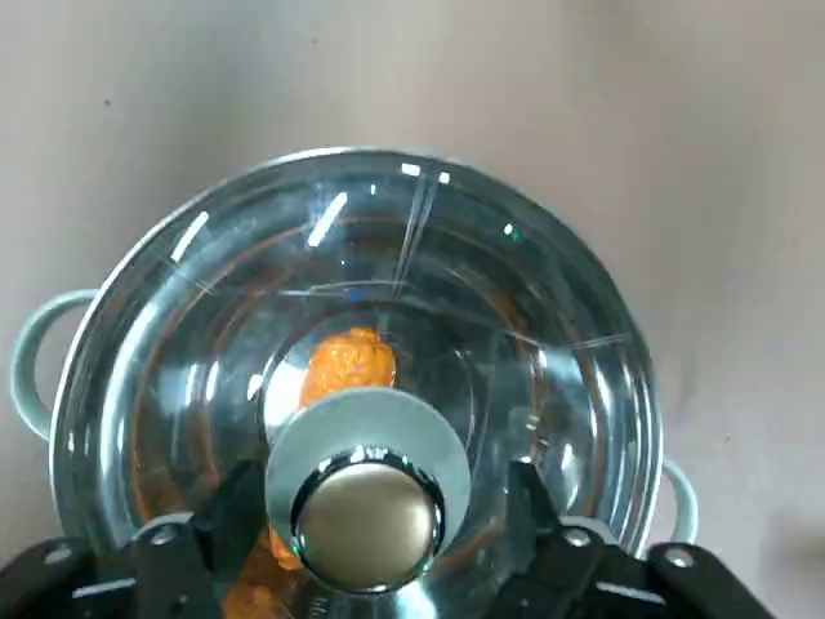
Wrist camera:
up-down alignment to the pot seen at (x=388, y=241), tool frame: Up 3 inches.
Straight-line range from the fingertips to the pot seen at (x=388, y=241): 4 inches.
